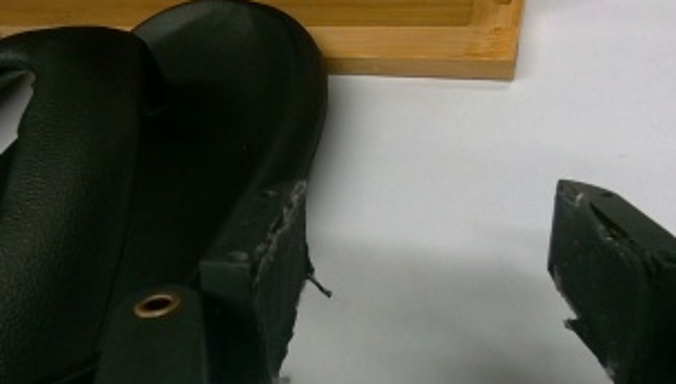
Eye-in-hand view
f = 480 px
- If you measured straight from point [280, 298] to point [486, 274] with a ruler, what would you get? No need to be exact. Don't use digits.
- Three inches.
- Let me know the depth of point [127, 38]. No need to be exact. Don't use digits.
- Six inches.
- how far away is point [391, 329] from the camera in this shot
No need to be exact. Don't use digits.
- Five inches.
- Please tell me the depth of point [227, 322] as seen from the camera. No need to be exact. Don't use digits.
- Three inches.
- Determine whether point [486, 274] is positioned at a distance of less than 8.6 inches from the camera.
- Yes.
- What's the distance to point [280, 298] from the camera position? No need to be exact. Don't use digits.
- Three inches.
